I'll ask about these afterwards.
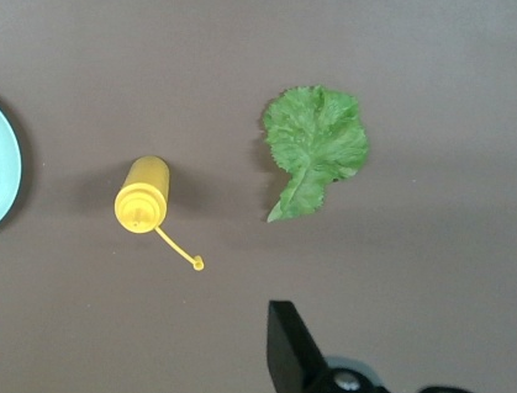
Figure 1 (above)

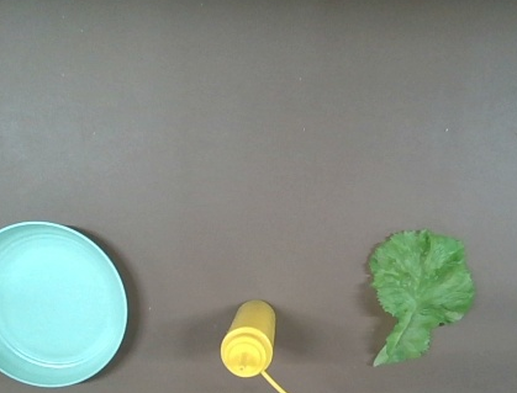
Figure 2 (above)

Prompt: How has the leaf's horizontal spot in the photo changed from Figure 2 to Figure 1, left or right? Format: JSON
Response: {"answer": "left"}

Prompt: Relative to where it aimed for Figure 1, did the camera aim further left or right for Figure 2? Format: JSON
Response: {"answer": "left"}

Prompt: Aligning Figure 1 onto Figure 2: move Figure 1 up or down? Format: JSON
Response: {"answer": "down"}

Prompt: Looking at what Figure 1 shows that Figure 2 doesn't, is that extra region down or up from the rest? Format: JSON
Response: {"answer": "down"}

